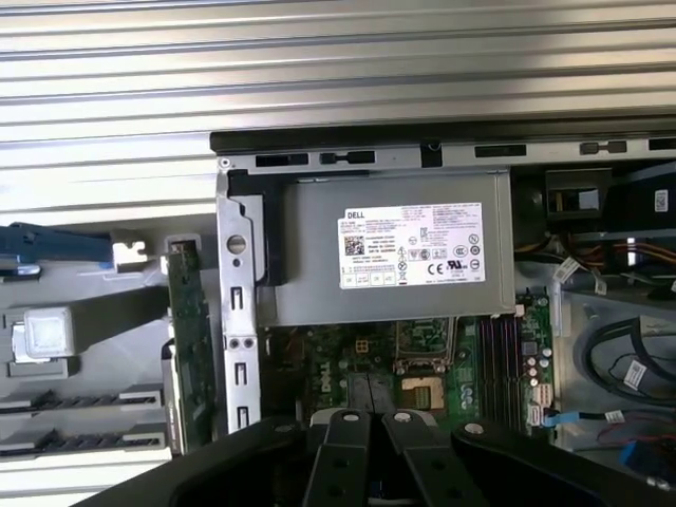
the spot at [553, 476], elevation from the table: 11.3 inches.
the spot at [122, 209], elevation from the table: 0.0 inches.
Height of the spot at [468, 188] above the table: 5.9 inches.
